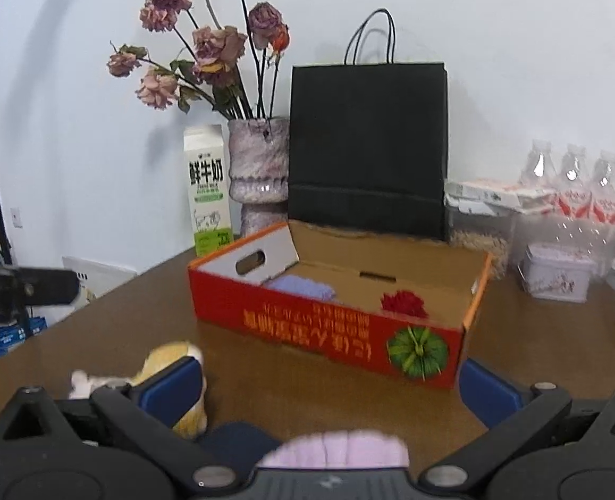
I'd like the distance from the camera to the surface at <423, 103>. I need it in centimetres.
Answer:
51.6cm
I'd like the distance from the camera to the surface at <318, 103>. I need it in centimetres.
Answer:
59.4cm
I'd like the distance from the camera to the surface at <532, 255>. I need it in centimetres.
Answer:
50.4cm
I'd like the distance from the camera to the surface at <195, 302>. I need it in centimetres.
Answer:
47.6cm
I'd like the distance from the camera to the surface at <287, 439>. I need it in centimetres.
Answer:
29.3cm
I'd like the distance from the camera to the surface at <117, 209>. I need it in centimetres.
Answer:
101.9cm
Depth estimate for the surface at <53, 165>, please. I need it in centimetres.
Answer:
110.6cm
